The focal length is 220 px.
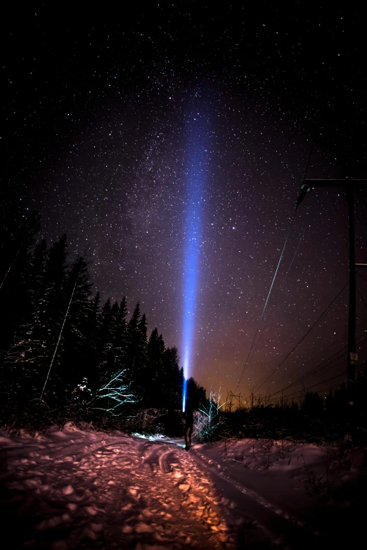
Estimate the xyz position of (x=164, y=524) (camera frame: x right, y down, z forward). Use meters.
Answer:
(-0.22, 3.00, 2.69)

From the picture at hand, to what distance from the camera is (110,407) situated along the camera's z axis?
16.2m

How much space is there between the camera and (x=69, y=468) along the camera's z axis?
429 cm

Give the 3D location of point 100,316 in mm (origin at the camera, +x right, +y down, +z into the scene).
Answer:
(-11431, 5643, 30641)

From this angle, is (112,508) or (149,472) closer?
(112,508)

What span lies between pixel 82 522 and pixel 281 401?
12.5 metres

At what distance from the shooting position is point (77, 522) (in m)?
2.41

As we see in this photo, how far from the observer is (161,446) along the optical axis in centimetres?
943

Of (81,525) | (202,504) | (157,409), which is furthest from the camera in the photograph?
(157,409)

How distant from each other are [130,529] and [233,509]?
1.75 m

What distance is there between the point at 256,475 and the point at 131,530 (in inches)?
187

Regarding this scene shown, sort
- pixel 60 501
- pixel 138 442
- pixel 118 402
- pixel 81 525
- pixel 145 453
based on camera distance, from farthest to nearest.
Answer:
pixel 118 402 → pixel 138 442 → pixel 145 453 → pixel 60 501 → pixel 81 525

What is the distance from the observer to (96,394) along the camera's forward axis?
13297mm

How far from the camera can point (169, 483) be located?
4395 millimetres

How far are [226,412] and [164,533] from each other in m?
17.7

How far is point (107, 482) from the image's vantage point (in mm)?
3871

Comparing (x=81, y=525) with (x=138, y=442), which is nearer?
(x=81, y=525)

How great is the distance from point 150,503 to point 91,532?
1312 mm

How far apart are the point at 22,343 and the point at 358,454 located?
40.6 feet

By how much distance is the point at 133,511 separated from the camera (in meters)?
2.90

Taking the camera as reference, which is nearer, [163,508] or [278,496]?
[163,508]

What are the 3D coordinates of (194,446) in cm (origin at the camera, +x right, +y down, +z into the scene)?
(62, 982, 1276)

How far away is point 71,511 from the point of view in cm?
260
